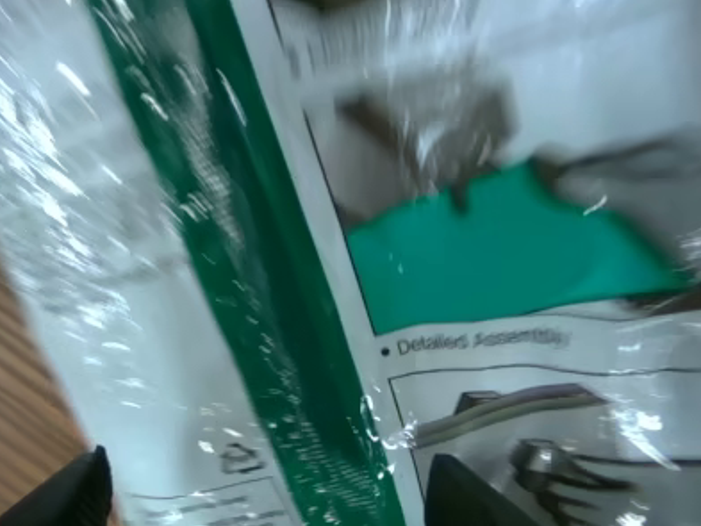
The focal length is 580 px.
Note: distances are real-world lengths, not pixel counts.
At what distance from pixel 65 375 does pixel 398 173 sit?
0.096m

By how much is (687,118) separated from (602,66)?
0.56 inches

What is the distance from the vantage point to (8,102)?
0.360ft

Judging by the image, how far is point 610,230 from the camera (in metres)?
0.097

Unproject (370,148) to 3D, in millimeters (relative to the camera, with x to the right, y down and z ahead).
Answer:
(3, -19, 99)

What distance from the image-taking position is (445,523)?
0.086 m

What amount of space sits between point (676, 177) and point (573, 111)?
1.8cm

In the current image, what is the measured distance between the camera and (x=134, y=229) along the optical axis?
0.114 m

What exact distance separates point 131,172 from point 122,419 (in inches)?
2.46

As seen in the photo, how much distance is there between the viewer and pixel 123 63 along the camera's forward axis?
0.101 meters

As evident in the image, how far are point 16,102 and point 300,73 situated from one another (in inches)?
2.38

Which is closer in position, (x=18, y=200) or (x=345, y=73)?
(x=345, y=73)

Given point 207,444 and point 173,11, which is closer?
point 173,11

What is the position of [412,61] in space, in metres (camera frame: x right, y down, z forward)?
(0.009, -0.032, 0.093)

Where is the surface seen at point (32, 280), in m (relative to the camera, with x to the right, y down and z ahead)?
(-0.074, 0.004, 0.126)

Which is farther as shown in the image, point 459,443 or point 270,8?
point 459,443

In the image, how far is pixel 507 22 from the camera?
89mm

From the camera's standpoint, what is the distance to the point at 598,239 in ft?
0.322

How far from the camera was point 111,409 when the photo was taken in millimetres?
134

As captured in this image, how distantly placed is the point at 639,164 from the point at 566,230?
0.014m

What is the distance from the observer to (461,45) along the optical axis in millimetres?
91
